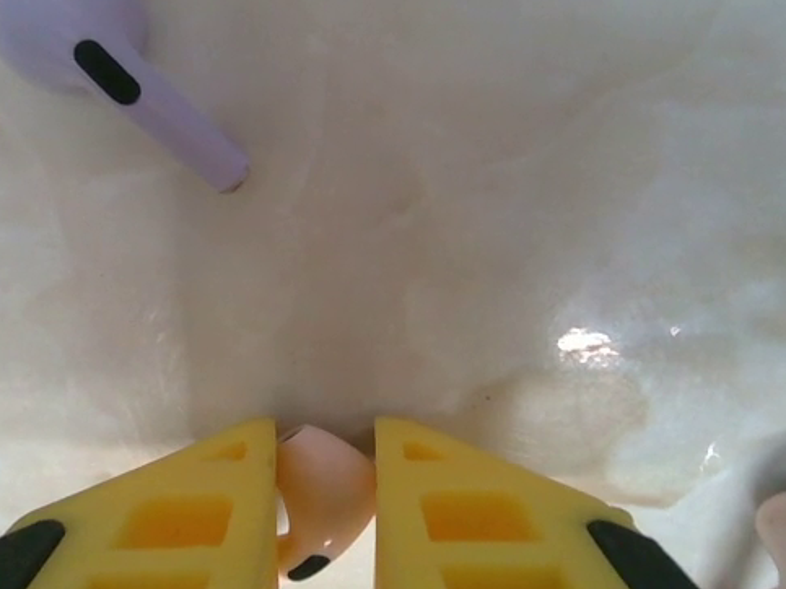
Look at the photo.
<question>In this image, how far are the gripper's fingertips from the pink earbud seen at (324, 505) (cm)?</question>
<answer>0.9 cm</answer>
